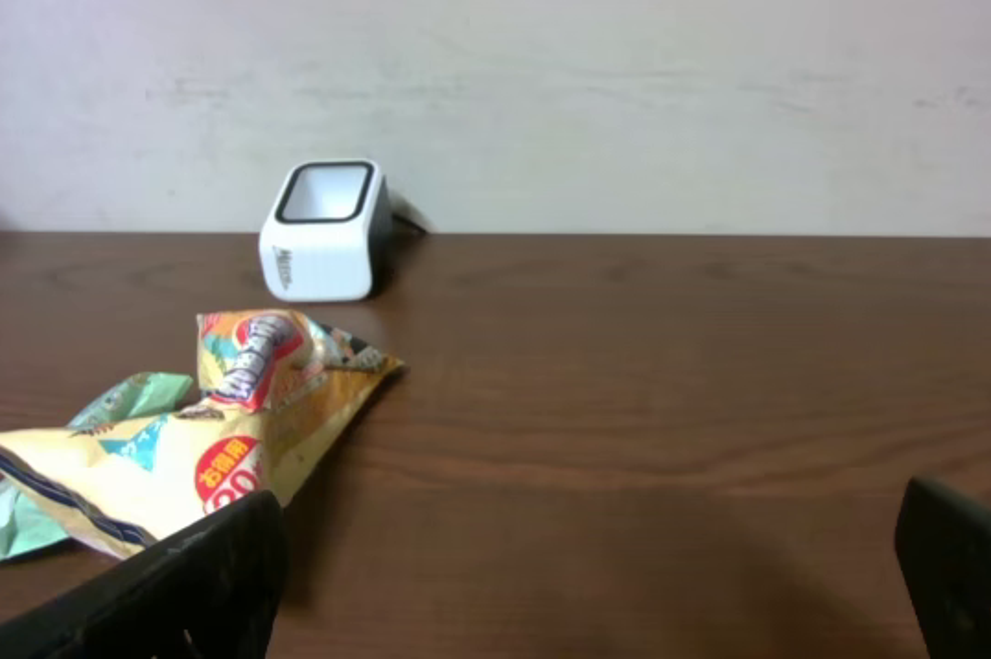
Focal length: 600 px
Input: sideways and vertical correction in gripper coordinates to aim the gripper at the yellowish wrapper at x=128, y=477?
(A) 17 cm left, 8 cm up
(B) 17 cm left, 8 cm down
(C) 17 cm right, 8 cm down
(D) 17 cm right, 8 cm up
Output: B
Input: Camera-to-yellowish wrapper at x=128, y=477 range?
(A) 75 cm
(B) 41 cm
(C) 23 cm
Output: C
